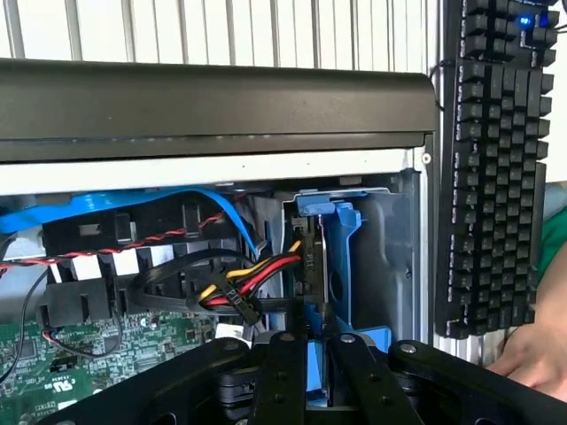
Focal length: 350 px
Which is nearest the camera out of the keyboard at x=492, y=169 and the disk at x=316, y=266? the disk
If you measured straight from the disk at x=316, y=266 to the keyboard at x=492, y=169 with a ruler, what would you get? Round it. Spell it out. eleven inches
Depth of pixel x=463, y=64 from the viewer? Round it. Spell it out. thirteen inches
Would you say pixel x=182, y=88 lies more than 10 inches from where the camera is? nope
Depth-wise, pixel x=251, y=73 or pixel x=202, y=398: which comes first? pixel x=202, y=398
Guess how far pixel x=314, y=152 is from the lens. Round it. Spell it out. six inches
